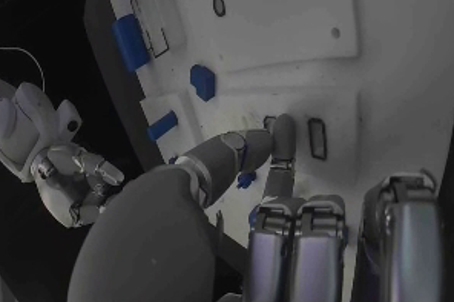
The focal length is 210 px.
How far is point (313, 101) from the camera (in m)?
0.12
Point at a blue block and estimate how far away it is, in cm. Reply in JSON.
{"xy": [128, 34], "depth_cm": 22.0}
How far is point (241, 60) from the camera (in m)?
0.14
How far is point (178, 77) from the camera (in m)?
0.23
